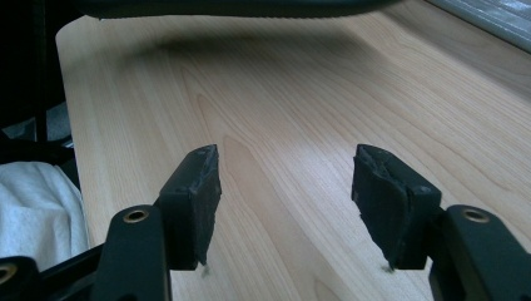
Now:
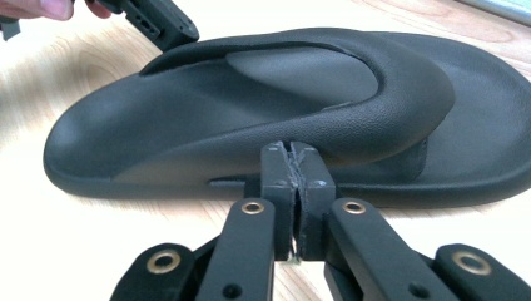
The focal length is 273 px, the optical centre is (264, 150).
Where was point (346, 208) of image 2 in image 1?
on the gripper
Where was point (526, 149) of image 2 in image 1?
out of view
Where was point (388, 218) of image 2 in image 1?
hidden
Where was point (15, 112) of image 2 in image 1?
[108, 78]
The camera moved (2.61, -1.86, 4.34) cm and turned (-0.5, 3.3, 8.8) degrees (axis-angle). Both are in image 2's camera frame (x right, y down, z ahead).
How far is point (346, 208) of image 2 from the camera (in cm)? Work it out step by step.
Same point in image 1: it moves with the camera, so can't triangulate
Estimated depth ≈ 7.1 cm
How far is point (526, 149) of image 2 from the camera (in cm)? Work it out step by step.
Same point in image 1: out of view, so can't triangulate
Estimated depth ≈ 11.4 cm
